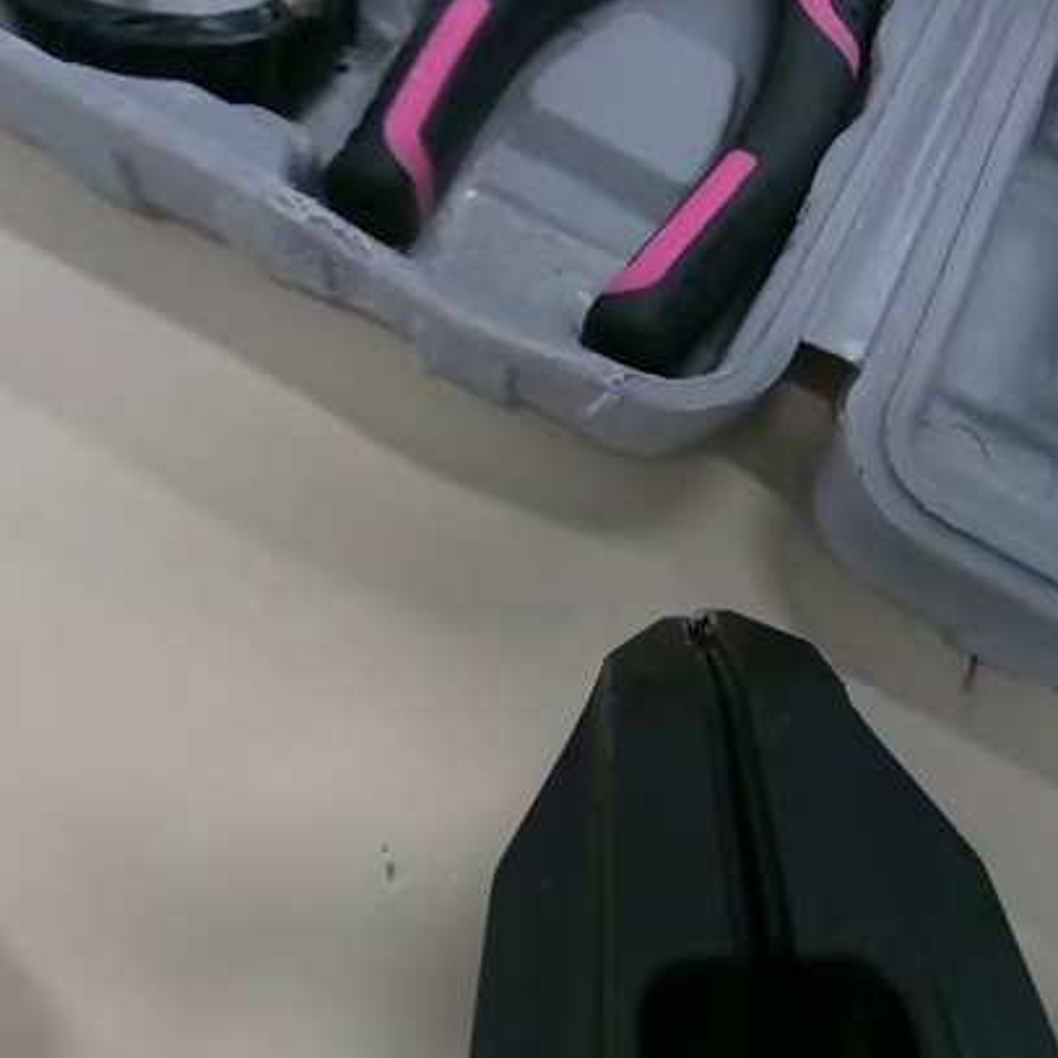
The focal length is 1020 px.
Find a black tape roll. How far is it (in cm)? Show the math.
Position in the image: (269, 53)
Edge pixels: (16, 24), (354, 24)
Span in pixels = 354 - 16 = 338 px
Actual span: about 3.8 cm
Depth = focal length * actual span / span in pixels = 1020 * 3.8 / 338 = 11.5 cm
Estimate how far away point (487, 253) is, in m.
0.125
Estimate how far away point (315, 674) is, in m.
0.110
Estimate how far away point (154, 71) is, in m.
0.116
